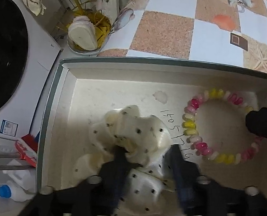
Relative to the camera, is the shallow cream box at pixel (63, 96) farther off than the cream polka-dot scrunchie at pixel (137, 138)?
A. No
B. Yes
B
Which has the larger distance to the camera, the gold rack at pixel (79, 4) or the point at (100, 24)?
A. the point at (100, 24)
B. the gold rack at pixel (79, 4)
A
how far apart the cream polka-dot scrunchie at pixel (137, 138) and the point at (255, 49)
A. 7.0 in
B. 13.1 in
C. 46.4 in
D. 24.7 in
A
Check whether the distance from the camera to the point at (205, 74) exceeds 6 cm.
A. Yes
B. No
A
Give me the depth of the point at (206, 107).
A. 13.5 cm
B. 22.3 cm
A
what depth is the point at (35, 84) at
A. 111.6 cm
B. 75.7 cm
B
